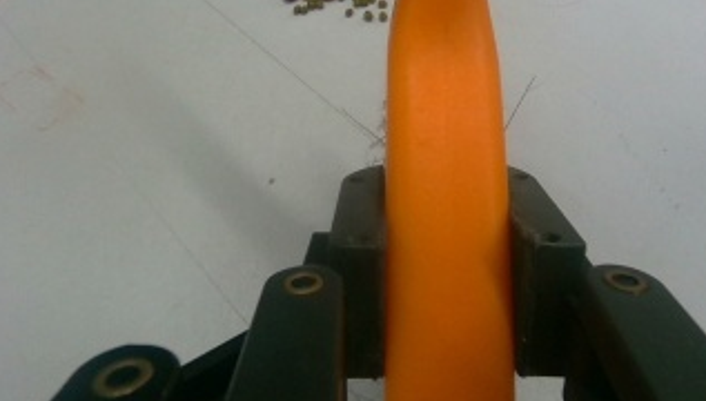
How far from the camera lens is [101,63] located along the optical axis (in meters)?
0.26

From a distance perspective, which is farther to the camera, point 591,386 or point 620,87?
point 620,87

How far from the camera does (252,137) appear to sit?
0.754 ft

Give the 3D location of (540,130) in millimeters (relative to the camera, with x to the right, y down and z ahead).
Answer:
(90, -34, 224)

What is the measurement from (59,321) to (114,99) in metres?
0.11

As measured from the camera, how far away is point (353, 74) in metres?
0.25

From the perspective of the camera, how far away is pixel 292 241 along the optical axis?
0.664ft

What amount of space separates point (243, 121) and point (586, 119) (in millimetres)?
166

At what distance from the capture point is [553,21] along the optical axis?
26.1cm

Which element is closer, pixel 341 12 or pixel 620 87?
pixel 620 87

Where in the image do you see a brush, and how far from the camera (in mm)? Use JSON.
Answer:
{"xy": [444, 134], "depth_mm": 87}

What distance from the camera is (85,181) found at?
0.22 meters

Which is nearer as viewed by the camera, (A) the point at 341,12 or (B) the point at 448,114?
(B) the point at 448,114

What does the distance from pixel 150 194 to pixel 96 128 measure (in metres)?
0.05

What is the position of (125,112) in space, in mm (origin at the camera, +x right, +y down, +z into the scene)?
(-109, -43, 241)

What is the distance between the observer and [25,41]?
26.9 cm

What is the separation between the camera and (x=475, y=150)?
86 millimetres

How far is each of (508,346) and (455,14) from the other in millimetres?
62
